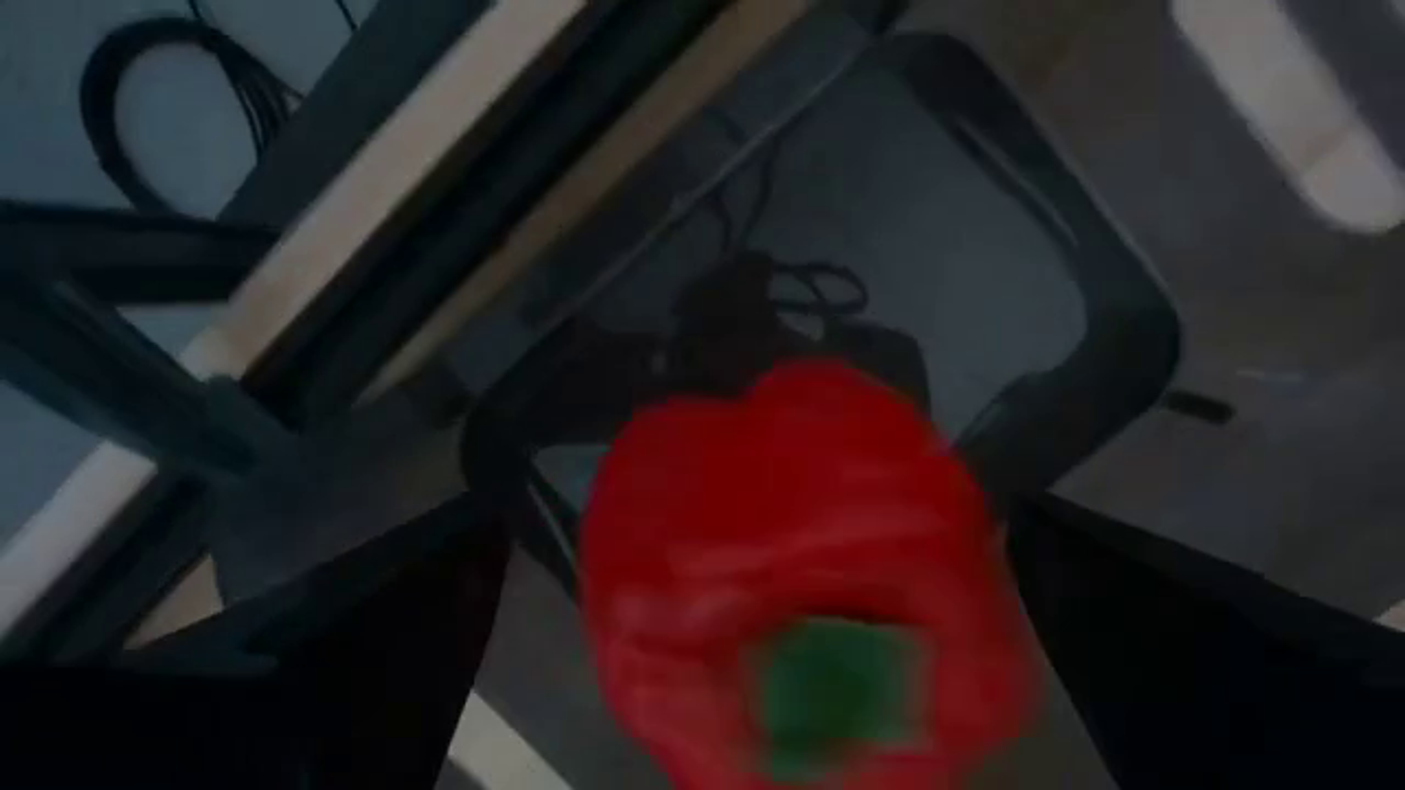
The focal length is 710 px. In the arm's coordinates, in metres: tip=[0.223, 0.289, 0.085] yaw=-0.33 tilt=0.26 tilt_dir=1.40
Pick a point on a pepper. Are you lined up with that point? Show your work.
Pepper: pixel (806, 626)
Where the gripper would land: (773, 525)
Offset right in the image ≈ 0.005 m
Offset up in the image ≈ -0.010 m
Image right, in the arm's axes = (cos(yaw), sin(yaw)) = (cos(-0.33), sin(-0.33)) = (0.946, -0.324)
Image up, in the arm's axes = (-sin(yaw), cos(yaw)) = (0.324, 0.946)
Move = offset right · image right + offset up · image up = 0.005 · (0.946, -0.324) + (-0.010) · (0.324, 0.946) = (0.001, -0.011) m
New position = tip + move = (0.223, 0.289) + (0.001, -0.011) = (0.224, 0.278) m
Distance to move = √(0.001² + (-0.011)²) = 0.011 m
Lined up (within 0.02 m)? 0.011 < 0.02, so yes
